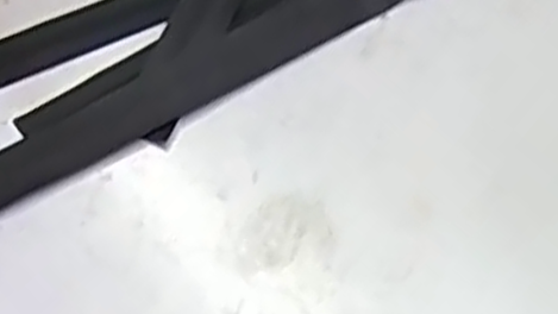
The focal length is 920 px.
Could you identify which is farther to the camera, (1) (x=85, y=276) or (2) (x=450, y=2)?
(2) (x=450, y=2)

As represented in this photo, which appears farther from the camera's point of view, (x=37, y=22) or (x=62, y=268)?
(x=37, y=22)

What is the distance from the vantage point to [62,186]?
0.430 meters

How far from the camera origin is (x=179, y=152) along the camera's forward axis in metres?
0.443

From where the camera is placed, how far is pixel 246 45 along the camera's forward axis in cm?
47.9

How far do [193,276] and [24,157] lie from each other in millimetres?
103

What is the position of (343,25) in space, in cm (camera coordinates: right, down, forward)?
(3.4, -7.1, 49.5)

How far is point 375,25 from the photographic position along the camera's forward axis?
49.8 cm

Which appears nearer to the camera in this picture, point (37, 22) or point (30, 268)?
point (30, 268)

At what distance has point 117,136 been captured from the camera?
0.445m

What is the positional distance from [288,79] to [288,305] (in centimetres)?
12.4

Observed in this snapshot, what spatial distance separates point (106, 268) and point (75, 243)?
0.75 inches

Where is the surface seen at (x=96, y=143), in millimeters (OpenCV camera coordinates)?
(-88, -7, 443)

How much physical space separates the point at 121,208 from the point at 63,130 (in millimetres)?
56

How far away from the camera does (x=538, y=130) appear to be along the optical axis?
1.531 feet

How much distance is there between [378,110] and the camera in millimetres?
467

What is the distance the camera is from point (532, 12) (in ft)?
1.671

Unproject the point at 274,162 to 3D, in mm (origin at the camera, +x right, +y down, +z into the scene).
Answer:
(-2, 3, 443)

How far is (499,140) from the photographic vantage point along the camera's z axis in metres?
0.462

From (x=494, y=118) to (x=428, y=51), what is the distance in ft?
0.168
